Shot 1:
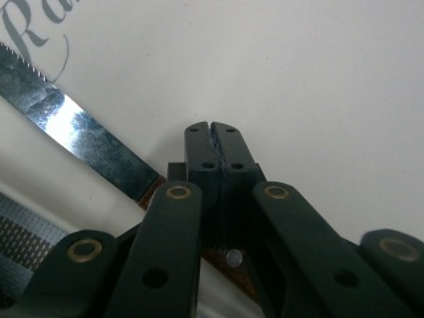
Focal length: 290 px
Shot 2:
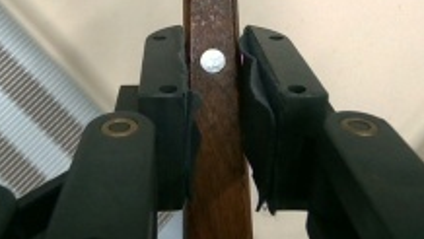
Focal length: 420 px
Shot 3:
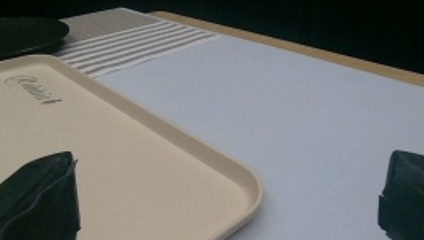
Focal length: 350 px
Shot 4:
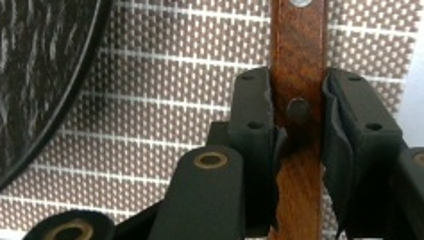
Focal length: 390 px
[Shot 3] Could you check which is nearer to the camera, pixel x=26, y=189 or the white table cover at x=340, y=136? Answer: pixel x=26, y=189
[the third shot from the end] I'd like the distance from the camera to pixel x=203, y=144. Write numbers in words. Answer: ninety-eight millimetres
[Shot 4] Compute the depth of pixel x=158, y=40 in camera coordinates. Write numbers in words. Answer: one hundred eight millimetres
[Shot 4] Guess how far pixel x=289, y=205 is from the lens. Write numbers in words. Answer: one hundred one millimetres
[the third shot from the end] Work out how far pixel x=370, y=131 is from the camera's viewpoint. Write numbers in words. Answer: seventy-eight millimetres
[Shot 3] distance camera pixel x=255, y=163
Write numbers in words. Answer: two hundred seventy-six millimetres
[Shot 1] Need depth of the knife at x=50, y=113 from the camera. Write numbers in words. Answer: one hundred three millimetres
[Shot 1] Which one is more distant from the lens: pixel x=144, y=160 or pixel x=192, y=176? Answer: pixel x=144, y=160
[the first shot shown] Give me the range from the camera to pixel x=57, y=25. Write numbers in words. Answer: one hundred six millimetres
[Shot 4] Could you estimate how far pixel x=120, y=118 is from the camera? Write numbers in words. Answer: one hundred nineteen millimetres
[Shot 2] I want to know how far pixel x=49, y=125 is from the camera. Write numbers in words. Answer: one hundred fifty-seven millimetres
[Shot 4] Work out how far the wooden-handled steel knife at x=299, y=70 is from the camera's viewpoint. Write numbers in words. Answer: ninety-two millimetres
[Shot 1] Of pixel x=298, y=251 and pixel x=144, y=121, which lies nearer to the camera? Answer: pixel x=298, y=251
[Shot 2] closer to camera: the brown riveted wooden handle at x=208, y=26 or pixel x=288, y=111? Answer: pixel x=288, y=111
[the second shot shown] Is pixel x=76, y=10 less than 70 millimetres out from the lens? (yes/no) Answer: no
